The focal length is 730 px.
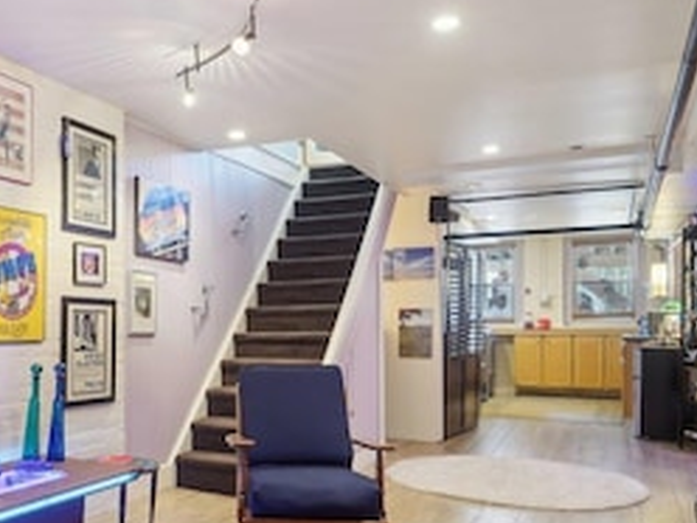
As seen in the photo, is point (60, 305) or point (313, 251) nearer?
point (60, 305)

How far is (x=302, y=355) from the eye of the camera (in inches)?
239

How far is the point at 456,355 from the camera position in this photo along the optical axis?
8057 mm

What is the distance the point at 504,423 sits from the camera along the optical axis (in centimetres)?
902

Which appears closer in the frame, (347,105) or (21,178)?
(21,178)

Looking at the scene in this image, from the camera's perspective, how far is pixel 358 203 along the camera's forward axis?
782 centimetres

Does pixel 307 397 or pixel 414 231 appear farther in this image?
pixel 414 231

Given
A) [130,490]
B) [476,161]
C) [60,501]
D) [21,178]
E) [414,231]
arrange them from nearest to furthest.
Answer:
[60,501] → [21,178] → [130,490] → [476,161] → [414,231]

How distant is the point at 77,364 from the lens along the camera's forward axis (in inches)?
159

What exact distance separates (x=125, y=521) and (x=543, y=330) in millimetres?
9179

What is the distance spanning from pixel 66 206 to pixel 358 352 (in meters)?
3.27

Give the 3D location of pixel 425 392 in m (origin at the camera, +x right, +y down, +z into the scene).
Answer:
(0.68, 1.34, 7.61)

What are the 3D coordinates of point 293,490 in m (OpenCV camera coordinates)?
(-0.27, 1.06, 3.31)

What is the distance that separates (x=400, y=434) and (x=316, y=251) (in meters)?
2.06

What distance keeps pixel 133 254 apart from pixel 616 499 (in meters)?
3.63

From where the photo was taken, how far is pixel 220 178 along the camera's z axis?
6.21 m

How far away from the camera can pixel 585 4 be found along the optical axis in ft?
11.5

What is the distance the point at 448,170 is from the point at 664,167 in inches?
63.2

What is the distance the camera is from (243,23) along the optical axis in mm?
3410

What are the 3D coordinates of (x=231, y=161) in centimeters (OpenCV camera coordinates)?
(-107, -85, 645)

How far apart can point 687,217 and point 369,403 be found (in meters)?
4.52

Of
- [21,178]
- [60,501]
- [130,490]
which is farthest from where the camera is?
[130,490]

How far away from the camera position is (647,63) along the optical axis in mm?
4303
